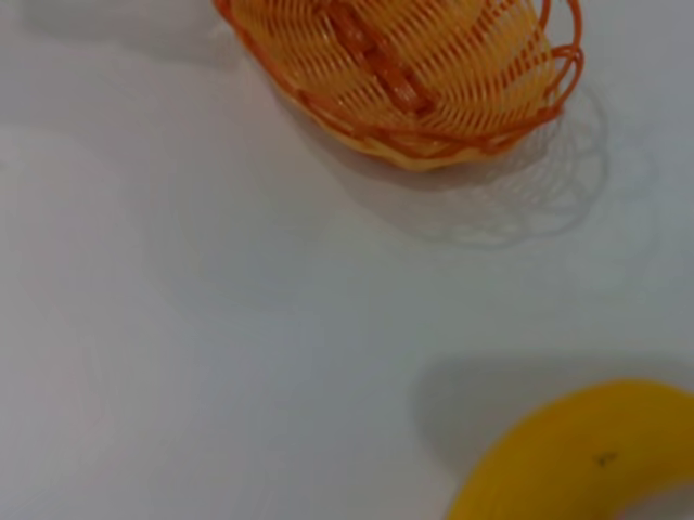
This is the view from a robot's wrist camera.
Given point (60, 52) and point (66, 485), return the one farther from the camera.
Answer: point (60, 52)
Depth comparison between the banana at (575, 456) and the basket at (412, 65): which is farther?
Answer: the basket
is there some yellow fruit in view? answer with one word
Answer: yes
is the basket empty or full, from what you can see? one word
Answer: empty
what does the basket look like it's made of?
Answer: it looks like it's woven from thin strips of wicker or plastic.
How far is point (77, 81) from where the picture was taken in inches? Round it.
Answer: approx. 12 inches
